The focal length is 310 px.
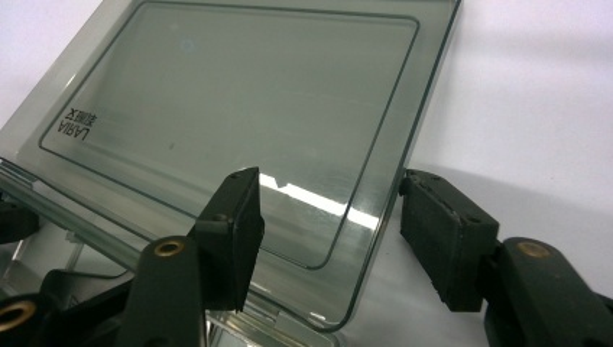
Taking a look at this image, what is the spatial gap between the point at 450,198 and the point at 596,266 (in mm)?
57

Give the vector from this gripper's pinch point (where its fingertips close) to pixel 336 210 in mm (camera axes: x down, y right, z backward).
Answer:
(6, 3, -10)

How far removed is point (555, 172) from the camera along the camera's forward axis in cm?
10.1

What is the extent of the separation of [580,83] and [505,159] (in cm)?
3.5

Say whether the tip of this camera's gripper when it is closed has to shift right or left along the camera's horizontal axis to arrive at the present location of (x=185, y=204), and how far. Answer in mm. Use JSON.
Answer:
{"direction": "left", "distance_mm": 63}

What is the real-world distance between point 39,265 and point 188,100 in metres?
0.124

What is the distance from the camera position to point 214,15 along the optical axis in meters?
0.173

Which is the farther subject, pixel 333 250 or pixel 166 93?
pixel 166 93

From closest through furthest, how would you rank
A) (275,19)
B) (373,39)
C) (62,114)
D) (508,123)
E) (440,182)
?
(440,182), (508,123), (373,39), (275,19), (62,114)

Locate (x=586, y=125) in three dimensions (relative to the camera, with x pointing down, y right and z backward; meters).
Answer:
(-0.016, 0.091, -0.101)

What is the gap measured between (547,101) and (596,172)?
0.027m

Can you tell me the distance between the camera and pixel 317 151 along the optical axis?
13.1 centimetres

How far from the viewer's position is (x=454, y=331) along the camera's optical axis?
0.100 m

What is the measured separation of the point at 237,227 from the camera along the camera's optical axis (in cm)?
7.2

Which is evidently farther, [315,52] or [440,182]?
[315,52]

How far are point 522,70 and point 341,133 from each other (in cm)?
6.9

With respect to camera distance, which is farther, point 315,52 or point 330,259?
point 315,52

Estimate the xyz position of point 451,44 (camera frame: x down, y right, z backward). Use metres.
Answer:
(-0.051, 0.058, -0.123)

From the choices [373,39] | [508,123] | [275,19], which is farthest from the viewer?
[275,19]

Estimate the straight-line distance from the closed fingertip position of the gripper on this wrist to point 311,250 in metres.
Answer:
0.024

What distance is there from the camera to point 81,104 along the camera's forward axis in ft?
0.638

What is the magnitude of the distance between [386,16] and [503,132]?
6.9cm

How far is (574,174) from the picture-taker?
0.099 metres

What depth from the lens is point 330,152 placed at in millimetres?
129

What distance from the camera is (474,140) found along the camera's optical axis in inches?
4.40

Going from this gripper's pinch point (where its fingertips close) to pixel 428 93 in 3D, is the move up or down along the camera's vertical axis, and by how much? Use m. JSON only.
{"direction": "up", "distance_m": 0.040}

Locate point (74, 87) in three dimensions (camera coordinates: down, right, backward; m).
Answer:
(-0.056, -0.149, -0.201)
